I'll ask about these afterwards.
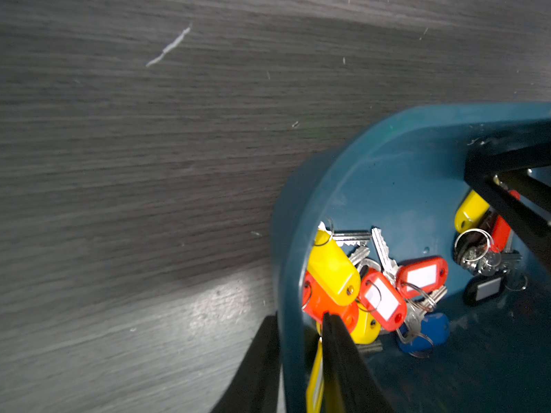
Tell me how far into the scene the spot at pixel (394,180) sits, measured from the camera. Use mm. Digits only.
130
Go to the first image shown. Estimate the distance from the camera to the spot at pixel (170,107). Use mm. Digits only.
101
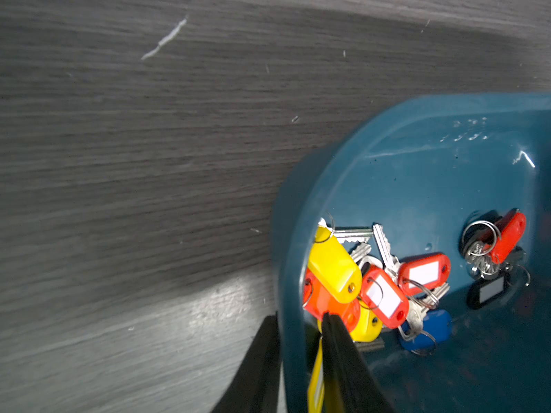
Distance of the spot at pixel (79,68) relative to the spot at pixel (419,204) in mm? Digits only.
176
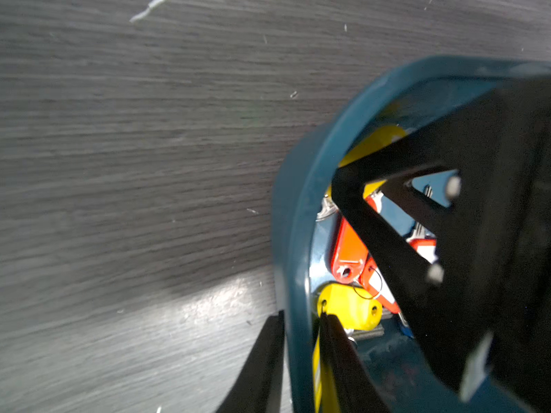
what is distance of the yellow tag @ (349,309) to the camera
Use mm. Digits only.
122
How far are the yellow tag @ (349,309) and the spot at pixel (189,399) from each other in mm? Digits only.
92
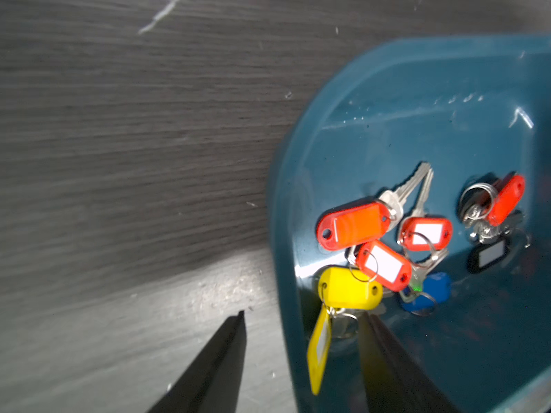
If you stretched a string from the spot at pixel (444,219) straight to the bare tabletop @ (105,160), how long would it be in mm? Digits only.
198
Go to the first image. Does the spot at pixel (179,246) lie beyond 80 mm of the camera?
Yes.
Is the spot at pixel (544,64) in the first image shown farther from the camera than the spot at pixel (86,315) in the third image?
Yes.
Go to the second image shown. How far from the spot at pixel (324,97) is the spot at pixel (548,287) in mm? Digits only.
215
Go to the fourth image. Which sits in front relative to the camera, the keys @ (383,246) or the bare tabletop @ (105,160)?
bare tabletop
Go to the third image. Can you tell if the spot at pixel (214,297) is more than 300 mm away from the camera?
No.
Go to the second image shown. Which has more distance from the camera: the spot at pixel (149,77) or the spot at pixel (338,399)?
spot at pixel (149,77)
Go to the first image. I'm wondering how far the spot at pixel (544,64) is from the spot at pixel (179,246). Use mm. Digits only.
289
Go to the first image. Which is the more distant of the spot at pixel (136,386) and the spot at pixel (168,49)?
spot at pixel (136,386)
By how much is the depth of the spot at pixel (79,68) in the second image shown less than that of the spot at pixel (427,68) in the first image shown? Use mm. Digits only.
43
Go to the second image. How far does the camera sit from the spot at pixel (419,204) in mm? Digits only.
138
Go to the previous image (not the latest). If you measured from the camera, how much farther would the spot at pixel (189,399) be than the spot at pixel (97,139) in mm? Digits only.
31
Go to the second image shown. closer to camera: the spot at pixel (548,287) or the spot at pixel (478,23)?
spot at pixel (478,23)
